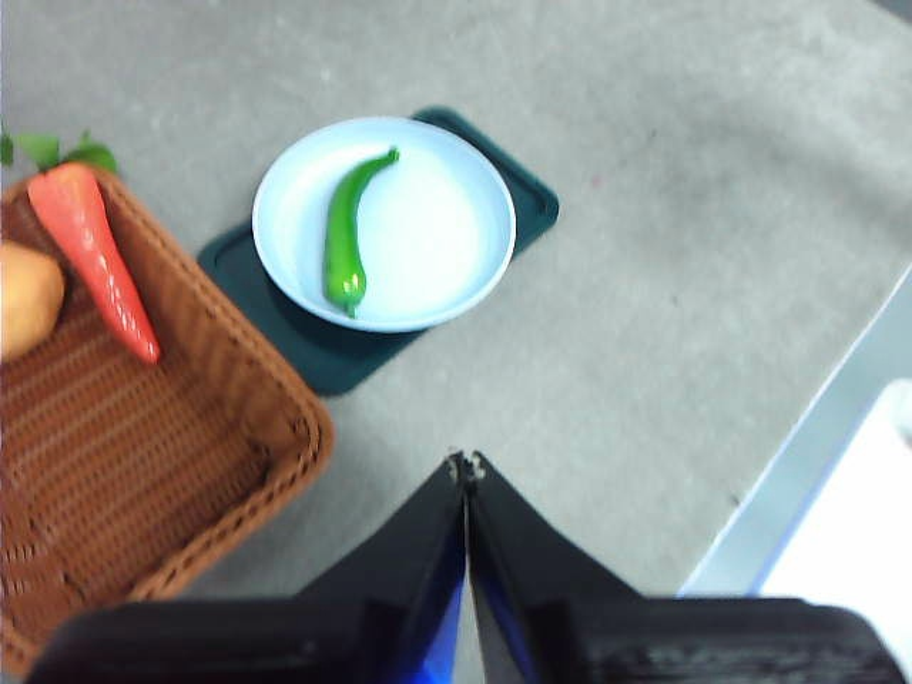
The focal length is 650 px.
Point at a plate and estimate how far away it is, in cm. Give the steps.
Location: (435, 213)
Endpoints: (252, 224), (515, 224)
Size in pixels = 515 - 252 = 263 px
Actual size: about 20.5 cm
Depth = focal length * actual size / size in pixels = 650 * 20.5 / 263 = 50.7 cm
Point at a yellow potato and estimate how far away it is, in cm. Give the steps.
Location: (33, 277)
Endpoints: (32, 250), (32, 348)
Size in pixels = 348 - 250 = 98 px
Actual size: about 6.3 cm
Depth = focal length * actual size / size in pixels = 650 * 6.3 / 98 = 41.8 cm
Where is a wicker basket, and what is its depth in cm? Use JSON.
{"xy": [140, 469], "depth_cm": 40.8}
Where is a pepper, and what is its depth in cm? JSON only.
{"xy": [344, 270], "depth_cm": 47.7}
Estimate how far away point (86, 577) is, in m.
0.374
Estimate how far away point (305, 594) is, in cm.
8.0
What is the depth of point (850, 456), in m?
0.479
